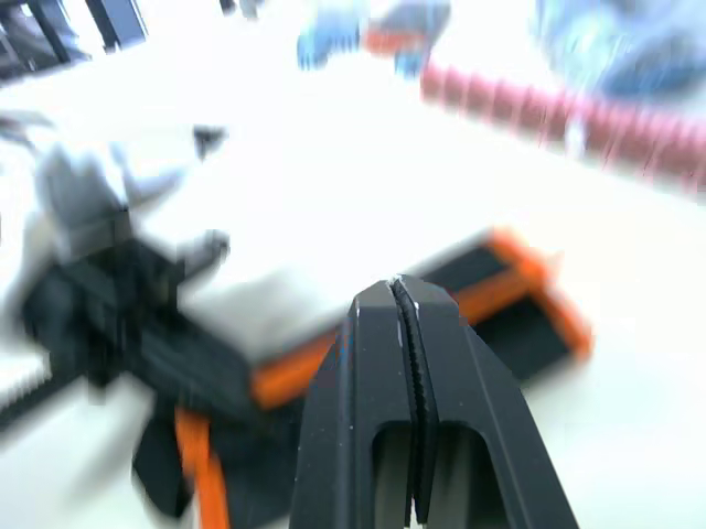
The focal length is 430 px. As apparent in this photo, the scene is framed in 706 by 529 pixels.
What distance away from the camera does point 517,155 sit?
1.038 ft

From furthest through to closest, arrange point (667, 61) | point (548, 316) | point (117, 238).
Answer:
point (667, 61) → point (548, 316) → point (117, 238)

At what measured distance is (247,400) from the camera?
0.534 ft

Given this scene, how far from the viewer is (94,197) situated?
0.138 metres

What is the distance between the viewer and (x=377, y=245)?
263mm

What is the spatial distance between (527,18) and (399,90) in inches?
7.41

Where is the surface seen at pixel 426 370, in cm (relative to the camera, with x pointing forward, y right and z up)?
(6.5, 1.1, -1.6)

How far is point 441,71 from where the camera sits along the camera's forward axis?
14.87 inches

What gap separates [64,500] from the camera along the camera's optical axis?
6.83 inches

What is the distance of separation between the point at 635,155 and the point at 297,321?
248 millimetres

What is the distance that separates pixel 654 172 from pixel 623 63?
120 millimetres

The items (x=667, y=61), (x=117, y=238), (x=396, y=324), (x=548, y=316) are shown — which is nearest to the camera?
(x=396, y=324)

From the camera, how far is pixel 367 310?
7.5 cm

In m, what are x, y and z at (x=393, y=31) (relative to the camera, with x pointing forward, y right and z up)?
(0.550, 0.052, 0.297)

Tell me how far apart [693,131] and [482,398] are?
29.2 centimetres

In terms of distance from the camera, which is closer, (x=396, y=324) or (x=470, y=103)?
(x=396, y=324)

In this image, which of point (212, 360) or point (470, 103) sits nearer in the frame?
point (212, 360)

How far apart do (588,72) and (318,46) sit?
31.9cm

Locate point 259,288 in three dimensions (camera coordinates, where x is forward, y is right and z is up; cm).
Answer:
(24.7, -5.3, -1.5)

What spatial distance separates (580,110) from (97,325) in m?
0.323

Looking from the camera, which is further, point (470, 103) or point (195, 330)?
point (470, 103)

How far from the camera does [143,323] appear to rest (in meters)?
0.155

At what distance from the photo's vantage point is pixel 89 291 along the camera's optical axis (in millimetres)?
147
